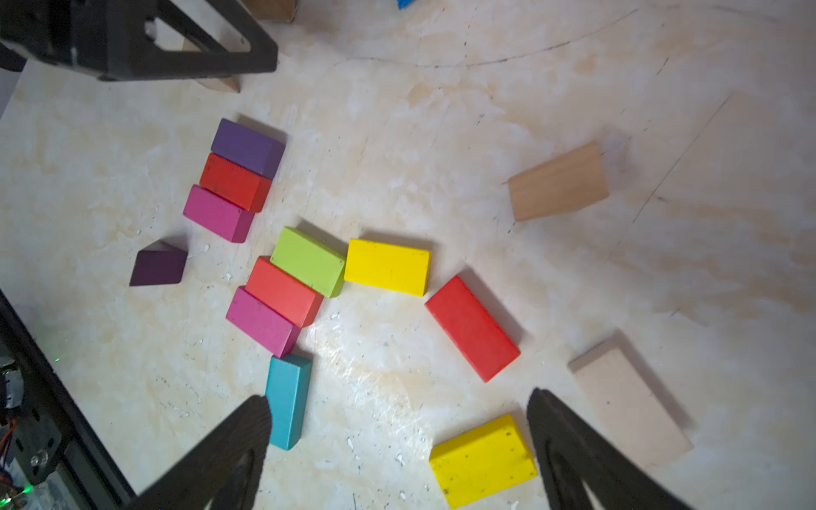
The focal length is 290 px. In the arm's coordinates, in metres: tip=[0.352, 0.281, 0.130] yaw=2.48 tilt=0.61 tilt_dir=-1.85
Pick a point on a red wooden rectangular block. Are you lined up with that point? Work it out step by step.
Red wooden rectangular block: at (473, 329)
Spot straight below the gripper: (439, 337)
Offset right in the picture ≈ 0.024 m
Offset up in the picture ≈ 0.010 m
Picture right, in the arm's axes = (cos(yaw), sin(yaw)) = (cos(2.48), sin(2.48)) = (-0.789, 0.614)
Picture up, in the arm's axes = (-sin(yaw), cos(yaw)) = (-0.614, -0.789)
Move = offset right × picture right + offset up × picture up = 0.024 × (-0.789, 0.614) + 0.010 × (-0.614, -0.789) = (-0.025, 0.007) m
New position = tip + move = (0.352, 0.281) + (-0.025, 0.007) = (0.327, 0.288) m
Length of the move = √((-0.025)² + 0.007²) = 0.026 m
Lined up (within 0.02 m)? 0.026 ≥ 0.02, so no
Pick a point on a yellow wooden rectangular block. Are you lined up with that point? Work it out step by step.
Yellow wooden rectangular block: at (484, 459)
Spot straight below the gripper: (439, 337)
Offset right in the picture ≈ 0.029 m
Offset up in the picture ≈ -0.067 m
Picture right, in the arm's axes = (cos(yaw), sin(yaw)) = (cos(2.48), sin(2.48)) = (-0.789, 0.614)
Picture up, in the arm's axes = (-sin(yaw), cos(yaw)) = (-0.614, -0.789)
Move = offset right × picture right + offset up × picture up = 0.029 × (-0.789, 0.614) + (-0.067) × (-0.614, -0.789) = (0.018, 0.071) m
New position = tip + move = (0.352, 0.281) + (0.018, 0.071) = (0.370, 0.352) m
Length of the move = √(0.018² + 0.071²) = 0.073 m
Lined up (within 0.02 m)? 0.073 ≥ 0.02, so no
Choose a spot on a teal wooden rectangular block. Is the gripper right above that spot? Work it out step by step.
Teal wooden rectangular block: at (287, 400)
Spot straight below the gripper: (439, 337)
Offset right in the picture ≈ -0.116 m
Offset up in the picture ≈ -0.048 m
Picture right, in the arm's axes = (cos(yaw), sin(yaw)) = (cos(2.48), sin(2.48)) = (-0.789, 0.614)
Picture up, in the arm's axes = (-sin(yaw), cos(yaw)) = (-0.614, -0.789)
Move = offset right × picture right + offset up × picture up = -0.116 × (-0.789, 0.614) + (-0.048) × (-0.614, -0.789) = (0.121, -0.033) m
New position = tip + move = (0.352, 0.281) + (0.121, -0.033) = (0.473, 0.248) m
Length of the move = √(0.121² + (-0.033)²) = 0.125 m
Lined up (within 0.02 m)? 0.125 ≥ 0.02, so no
